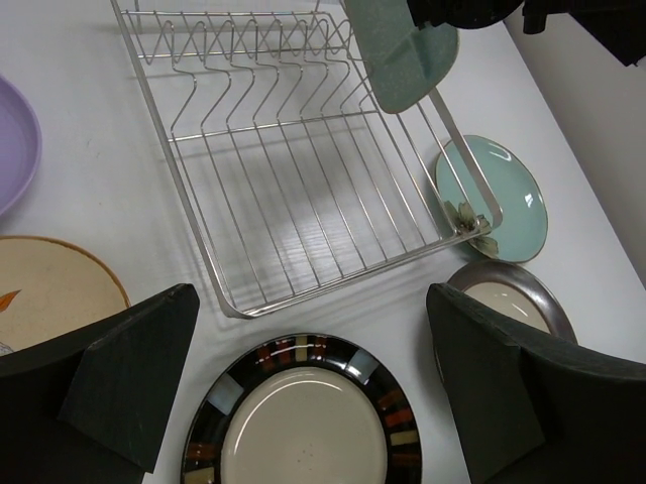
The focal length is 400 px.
(1) Find the distance between the black-rimmed plate @ (303, 424) and the camera. (in cm) Leave out the unit.
Solution: 36.9
(2) depth of pixel (286, 384)
(in cm) Leave out the unit.
Solution: 37.4
(3) Along the viewing direction, how far away is the tan plate @ (50, 292)? (in cm) Leave out the unit.
Solution: 33.4
(4) What's the camera depth reading for the grey-brown plate @ (510, 292)? (in cm) Leave out the unit.
Solution: 50.6
(5) Report the depth difference of the glossy green plate @ (505, 192) with respect to pixel (125, 306). (in cm) Leave out the unit.
Solution: 25.0
(6) So how far away from us is the lavender plate @ (15, 141) in this picture? (in cm) Leave out the unit.
Solution: 36.5
(7) distance from camera to pixel (29, 132)? (in cm) Leave out the unit.
Solution: 36.9
(8) Could you check if pixel (544, 98) is closer to the camera than 40 cm?
Solution: no
